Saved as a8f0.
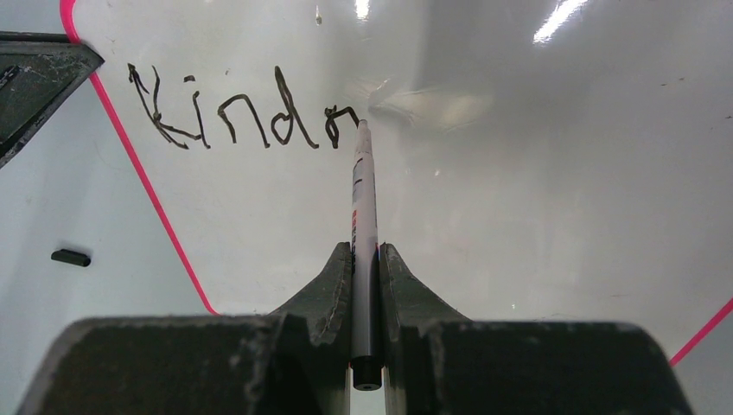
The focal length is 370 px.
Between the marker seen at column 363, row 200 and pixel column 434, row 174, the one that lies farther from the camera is pixel column 434, row 174.
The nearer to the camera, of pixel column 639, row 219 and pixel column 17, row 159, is pixel column 639, row 219.
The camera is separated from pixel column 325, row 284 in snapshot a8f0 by 10.0 centimetres.
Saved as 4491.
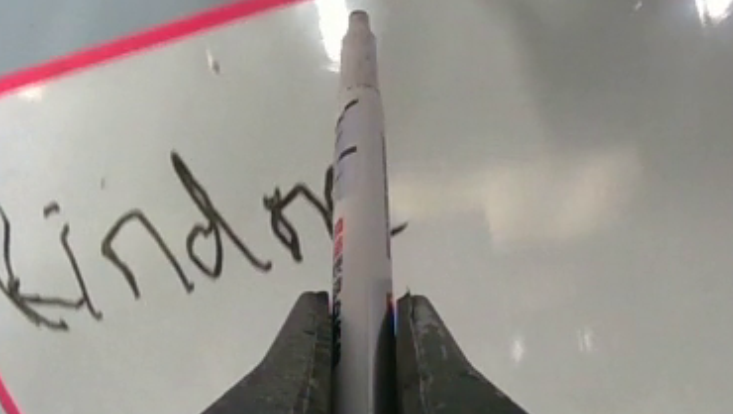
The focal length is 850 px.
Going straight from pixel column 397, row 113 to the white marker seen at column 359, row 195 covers 11.4 centimetres.
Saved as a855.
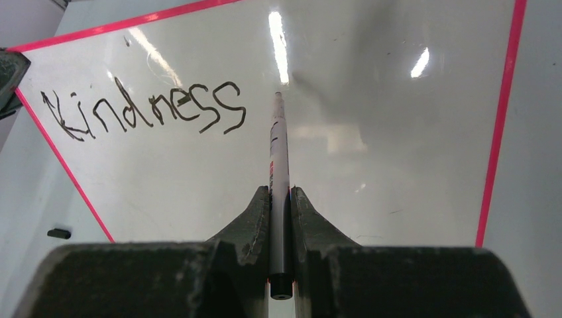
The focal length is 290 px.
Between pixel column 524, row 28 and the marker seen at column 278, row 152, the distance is 41.6 centimetres.
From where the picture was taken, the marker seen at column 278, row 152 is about 16.1 centimetres away.
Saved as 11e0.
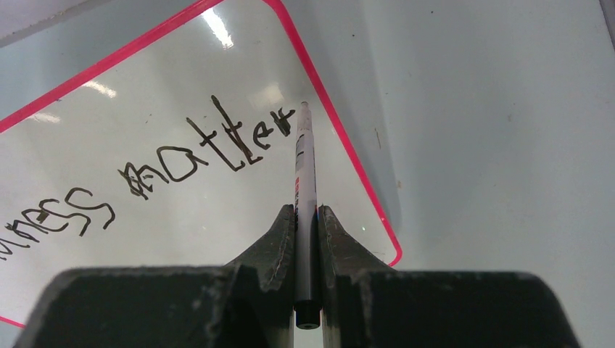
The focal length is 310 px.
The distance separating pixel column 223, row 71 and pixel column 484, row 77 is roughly 28.9 centimetres.
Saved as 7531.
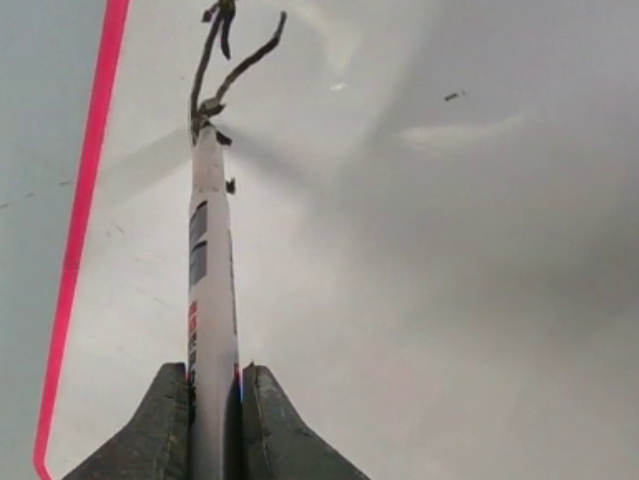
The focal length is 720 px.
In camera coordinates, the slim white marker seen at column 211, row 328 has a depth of 14.3 centimetres.
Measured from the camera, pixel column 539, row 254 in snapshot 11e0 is 31.6 centimetres away.
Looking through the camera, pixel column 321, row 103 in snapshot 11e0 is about 20.6 centimetres away.
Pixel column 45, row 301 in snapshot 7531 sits 36.1 centimetres from the camera.
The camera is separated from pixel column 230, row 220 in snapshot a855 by 30.0 centimetres.
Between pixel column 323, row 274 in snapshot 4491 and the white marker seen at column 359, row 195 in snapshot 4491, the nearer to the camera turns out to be the white marker seen at column 359, row 195 in snapshot 4491.
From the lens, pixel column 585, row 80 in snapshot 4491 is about 25.0 centimetres away.
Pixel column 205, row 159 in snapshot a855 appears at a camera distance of 26.9 centimetres.
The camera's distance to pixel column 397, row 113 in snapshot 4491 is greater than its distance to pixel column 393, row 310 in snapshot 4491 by 13.0 centimetres.
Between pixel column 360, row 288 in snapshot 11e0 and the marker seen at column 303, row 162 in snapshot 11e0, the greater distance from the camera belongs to the marker seen at column 303, row 162 in snapshot 11e0.
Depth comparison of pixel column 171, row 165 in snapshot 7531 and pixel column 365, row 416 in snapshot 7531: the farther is pixel column 365, row 416 in snapshot 7531.
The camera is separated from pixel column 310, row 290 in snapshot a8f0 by 9.6 centimetres.
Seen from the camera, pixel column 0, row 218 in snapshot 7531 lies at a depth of 36.7 centimetres.
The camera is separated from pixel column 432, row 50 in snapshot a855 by 19.0 centimetres.
